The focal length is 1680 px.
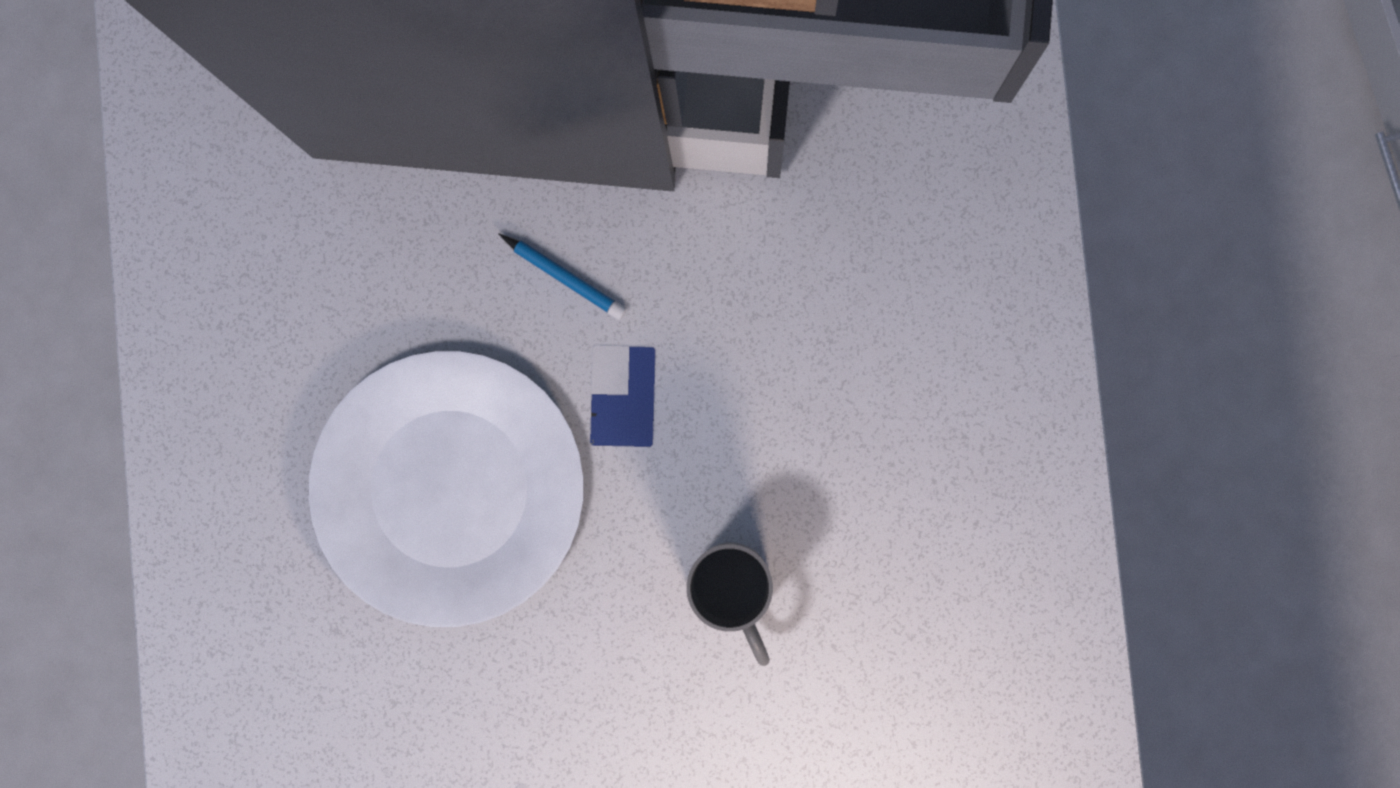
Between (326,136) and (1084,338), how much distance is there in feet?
2.15

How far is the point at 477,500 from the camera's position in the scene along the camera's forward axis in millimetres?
1431

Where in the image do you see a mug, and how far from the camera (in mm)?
(732,592), 1420 mm

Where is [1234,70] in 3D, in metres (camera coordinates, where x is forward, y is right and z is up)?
(2.096, 0.667, 0.404)

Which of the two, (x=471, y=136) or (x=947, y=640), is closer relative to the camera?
(x=471, y=136)

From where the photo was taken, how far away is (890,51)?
3.386ft

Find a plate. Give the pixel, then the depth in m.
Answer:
(445, 489), 1.432 m

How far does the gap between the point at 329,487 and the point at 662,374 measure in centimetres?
29.8

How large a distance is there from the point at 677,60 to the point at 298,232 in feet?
1.62

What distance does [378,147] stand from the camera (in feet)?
4.54

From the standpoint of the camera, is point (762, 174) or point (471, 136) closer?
point (471, 136)

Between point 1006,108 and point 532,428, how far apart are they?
49.2 centimetres

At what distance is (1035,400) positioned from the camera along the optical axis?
1429 millimetres

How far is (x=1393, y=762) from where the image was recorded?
79.87 inches

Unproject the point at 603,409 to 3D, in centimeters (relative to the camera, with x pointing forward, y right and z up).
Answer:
(143.7, -8.3, -1.3)

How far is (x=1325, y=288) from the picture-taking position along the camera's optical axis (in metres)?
2.07

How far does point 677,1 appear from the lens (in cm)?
112.7

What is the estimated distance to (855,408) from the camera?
4.700 ft
